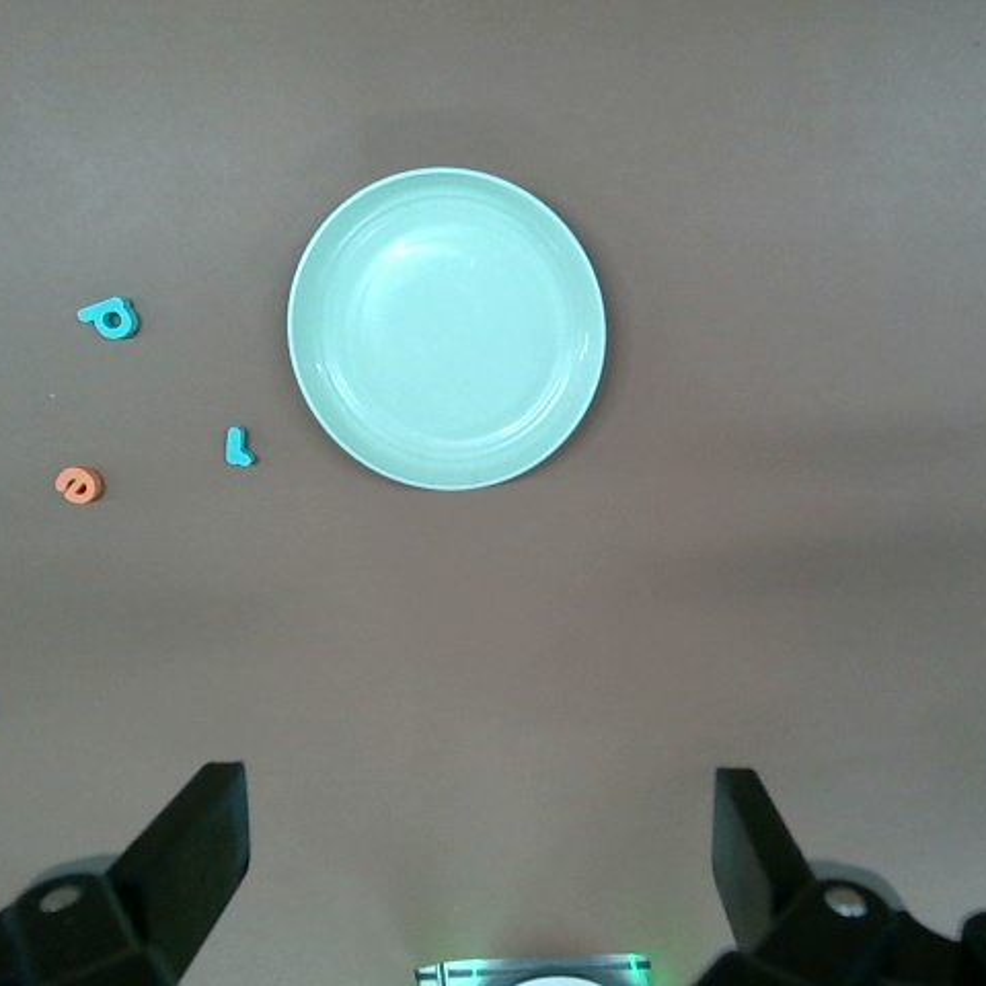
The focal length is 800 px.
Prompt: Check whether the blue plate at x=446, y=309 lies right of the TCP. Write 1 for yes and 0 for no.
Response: 0

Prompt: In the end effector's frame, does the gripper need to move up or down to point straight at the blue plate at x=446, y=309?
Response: up

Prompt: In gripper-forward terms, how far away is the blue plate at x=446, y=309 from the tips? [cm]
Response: 36.9

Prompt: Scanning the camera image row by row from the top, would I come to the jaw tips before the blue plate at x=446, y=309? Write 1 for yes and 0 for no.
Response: 0

